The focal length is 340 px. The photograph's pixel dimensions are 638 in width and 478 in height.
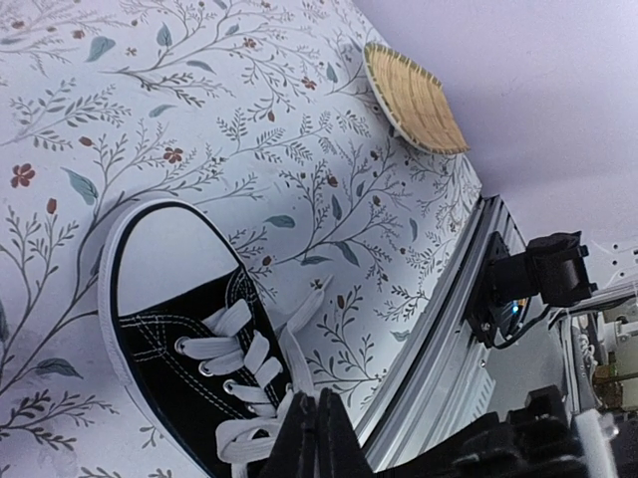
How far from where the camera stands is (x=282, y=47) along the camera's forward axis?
32.9 centimetres

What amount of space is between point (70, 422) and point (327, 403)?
150 millimetres

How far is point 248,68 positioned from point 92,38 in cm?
14.5

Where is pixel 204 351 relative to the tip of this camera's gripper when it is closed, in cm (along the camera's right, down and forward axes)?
(-5.4, 0.5, 5.9)

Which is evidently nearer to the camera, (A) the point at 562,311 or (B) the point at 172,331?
(B) the point at 172,331

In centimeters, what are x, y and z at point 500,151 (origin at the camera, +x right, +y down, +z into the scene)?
(33.2, -14.8, 53.8)

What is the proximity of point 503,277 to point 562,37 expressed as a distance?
38.5 centimetres

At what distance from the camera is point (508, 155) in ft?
1.75

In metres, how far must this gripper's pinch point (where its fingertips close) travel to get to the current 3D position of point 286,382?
0.07

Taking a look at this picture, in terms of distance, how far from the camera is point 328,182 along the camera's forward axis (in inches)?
11.83

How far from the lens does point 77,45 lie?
18.8 cm

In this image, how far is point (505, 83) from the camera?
0.46m

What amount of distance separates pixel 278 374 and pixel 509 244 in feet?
1.74

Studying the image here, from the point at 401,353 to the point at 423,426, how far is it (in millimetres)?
80

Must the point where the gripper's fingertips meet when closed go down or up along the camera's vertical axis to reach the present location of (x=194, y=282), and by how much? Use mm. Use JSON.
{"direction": "up", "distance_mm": 28}

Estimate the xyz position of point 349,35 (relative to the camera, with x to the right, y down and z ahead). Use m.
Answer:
(0.048, -0.286, 0.431)

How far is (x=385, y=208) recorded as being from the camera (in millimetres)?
340

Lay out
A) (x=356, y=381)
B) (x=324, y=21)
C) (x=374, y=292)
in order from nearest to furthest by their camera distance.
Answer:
1. (x=356, y=381)
2. (x=374, y=292)
3. (x=324, y=21)

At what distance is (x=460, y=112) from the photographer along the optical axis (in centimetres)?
53.5

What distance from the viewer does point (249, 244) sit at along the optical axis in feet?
0.77

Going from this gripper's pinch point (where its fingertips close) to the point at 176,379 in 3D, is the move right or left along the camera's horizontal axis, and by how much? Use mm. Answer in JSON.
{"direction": "left", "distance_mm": 69}

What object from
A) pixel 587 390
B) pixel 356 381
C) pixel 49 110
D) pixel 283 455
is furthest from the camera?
pixel 587 390

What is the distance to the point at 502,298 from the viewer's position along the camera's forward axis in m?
0.40

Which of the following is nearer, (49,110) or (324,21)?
(49,110)

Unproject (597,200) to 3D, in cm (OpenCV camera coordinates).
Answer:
(52.3, -6.3, 48.1)

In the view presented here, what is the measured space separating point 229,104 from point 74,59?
134 mm

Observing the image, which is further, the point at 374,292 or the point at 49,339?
the point at 374,292
